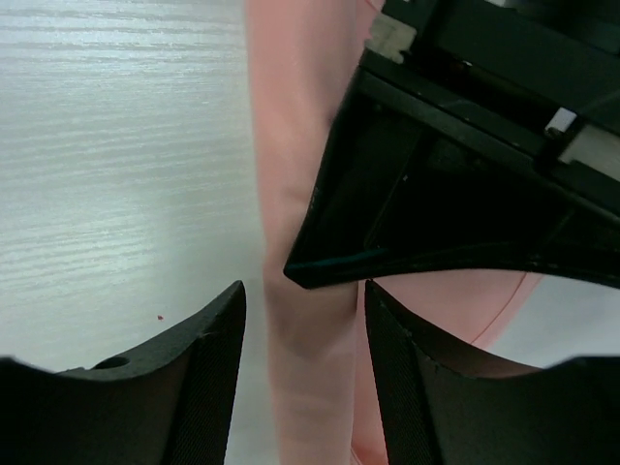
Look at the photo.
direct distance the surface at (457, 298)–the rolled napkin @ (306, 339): 3.1 inches.
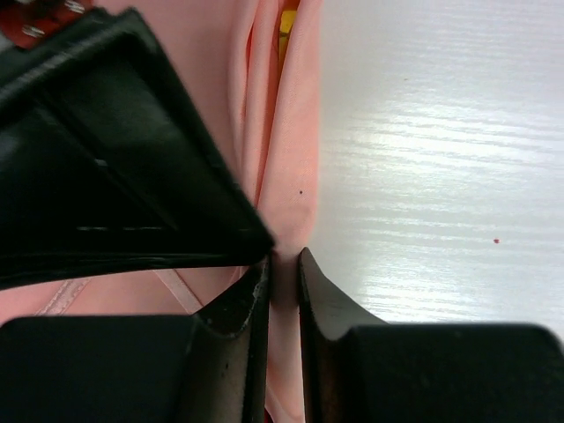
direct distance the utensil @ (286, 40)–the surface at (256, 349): 4.5 inches.
